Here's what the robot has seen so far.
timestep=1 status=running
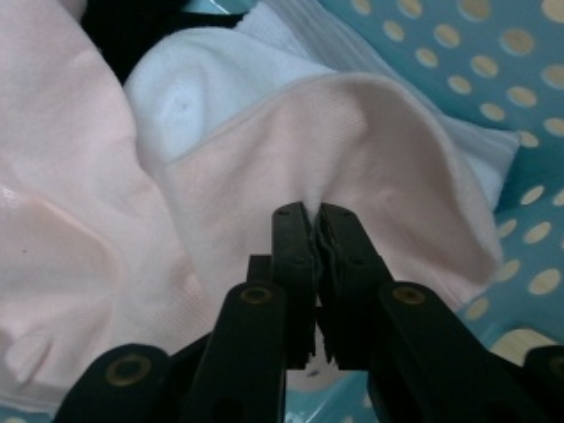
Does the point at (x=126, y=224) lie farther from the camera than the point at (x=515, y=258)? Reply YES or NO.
YES
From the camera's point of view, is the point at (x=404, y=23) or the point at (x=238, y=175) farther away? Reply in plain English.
The point at (x=404, y=23) is the farther one.
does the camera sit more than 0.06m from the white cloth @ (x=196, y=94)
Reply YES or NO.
YES
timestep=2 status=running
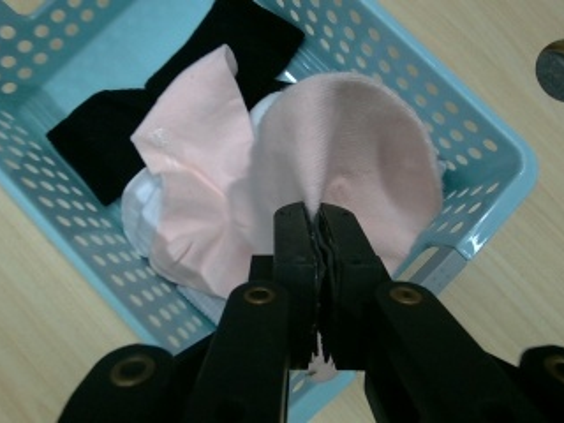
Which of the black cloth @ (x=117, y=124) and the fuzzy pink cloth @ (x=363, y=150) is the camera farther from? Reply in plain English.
The farther one is the black cloth.
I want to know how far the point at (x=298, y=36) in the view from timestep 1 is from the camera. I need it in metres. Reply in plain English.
It's 0.141m away.
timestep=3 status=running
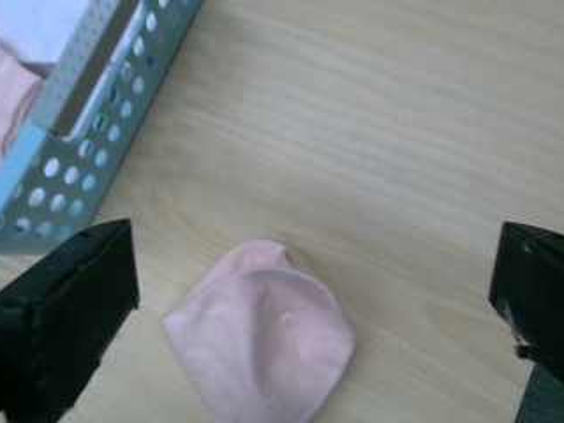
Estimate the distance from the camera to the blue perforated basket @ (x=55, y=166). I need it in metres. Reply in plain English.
Somewhere near 0.174m.
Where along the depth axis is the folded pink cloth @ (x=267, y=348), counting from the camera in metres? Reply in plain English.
Maybe 0.203m.
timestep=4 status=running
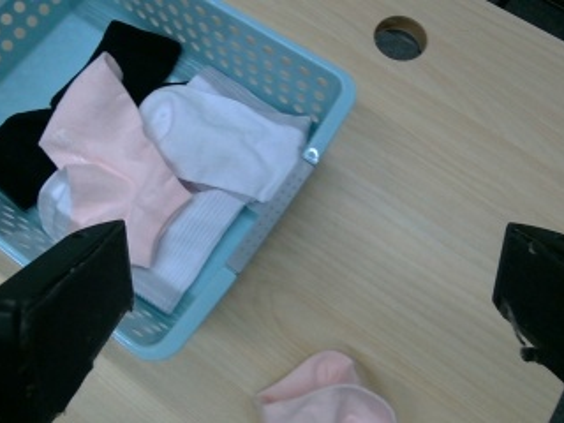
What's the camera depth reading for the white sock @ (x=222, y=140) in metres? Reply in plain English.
Depth: 0.290m.
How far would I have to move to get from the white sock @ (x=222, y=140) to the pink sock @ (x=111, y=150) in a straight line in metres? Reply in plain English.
Close to 0.088m.
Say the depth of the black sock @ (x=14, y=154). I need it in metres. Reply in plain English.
0.308m.
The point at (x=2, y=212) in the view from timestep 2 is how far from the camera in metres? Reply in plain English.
About 0.280m.
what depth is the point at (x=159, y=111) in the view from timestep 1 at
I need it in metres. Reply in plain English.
Looks like 0.130m.
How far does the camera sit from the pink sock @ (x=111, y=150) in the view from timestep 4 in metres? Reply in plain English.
That's 0.297m.
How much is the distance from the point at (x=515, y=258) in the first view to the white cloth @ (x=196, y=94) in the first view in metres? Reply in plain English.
My estimate is 0.110m.
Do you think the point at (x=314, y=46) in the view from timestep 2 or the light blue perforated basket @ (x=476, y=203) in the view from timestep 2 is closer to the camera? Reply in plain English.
Pretty sure it's the light blue perforated basket @ (x=476, y=203) in the view from timestep 2.
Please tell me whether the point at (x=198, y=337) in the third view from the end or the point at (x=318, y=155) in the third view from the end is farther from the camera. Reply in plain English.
My answer is the point at (x=198, y=337) in the third view from the end.
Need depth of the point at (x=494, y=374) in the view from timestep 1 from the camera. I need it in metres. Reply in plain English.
It's about 0.053m away.
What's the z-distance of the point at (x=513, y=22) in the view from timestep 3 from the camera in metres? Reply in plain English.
About 0.224m.
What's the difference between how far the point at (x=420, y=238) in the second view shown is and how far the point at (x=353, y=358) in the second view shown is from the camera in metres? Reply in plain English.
Looks like 0.165m.
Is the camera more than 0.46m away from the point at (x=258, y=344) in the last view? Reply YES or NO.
NO
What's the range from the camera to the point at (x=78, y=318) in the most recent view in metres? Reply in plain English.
Its depth is about 0.069m.
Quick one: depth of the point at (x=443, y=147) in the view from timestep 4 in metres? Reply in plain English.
It's 0.327m away.
